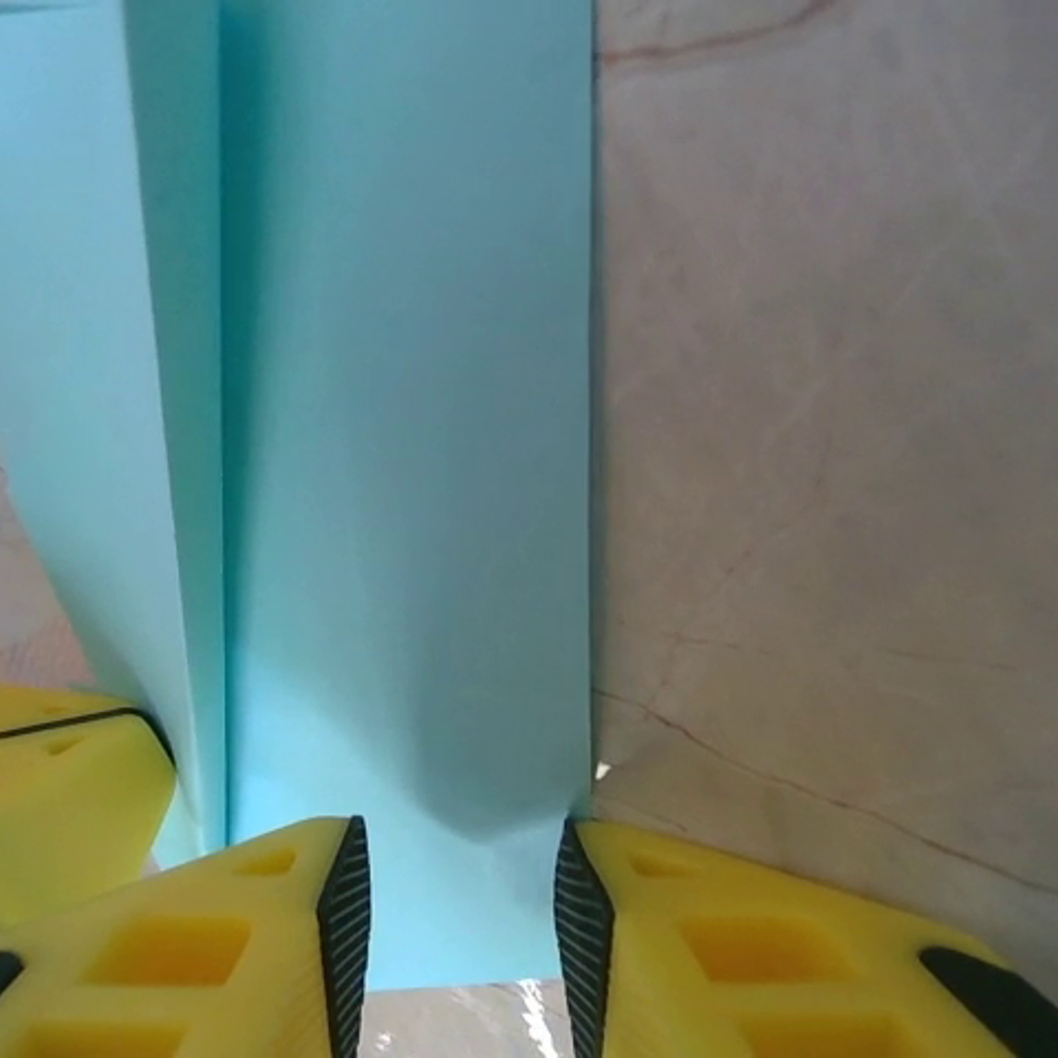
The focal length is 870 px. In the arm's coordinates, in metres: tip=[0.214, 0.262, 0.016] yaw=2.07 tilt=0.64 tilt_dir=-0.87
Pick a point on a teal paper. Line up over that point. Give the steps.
Teal paper: at (45, 219)
Going straight down, the gripper lands at: (494, 820)
Error right in the image ≈ -0.052 m
Error up in the image ≈ 0.059 m
Image right, in the arm's axes = (cos(yaw), sin(yaw)) = (cos(2.07), sin(2.07)) = (-0.479, 0.878)
Image up, in the arm's axes = (-sin(yaw), cos(yaw)) = (-0.878, -0.479)
Move = error right · image right + error up · image up = -0.052 · (-0.479, 0.878) + 0.059 · (-0.878, -0.479) = (-0.027, -0.074) m
New position = tip + move = (0.214, 0.262) + (-0.027, -0.074) = (0.187, 0.188) m
Distance to move = √((-0.027)² + (-0.074)²) = 0.079 m
Lined up before the move (within 0.02 m)? 0.079 ≥ 0.02, so no
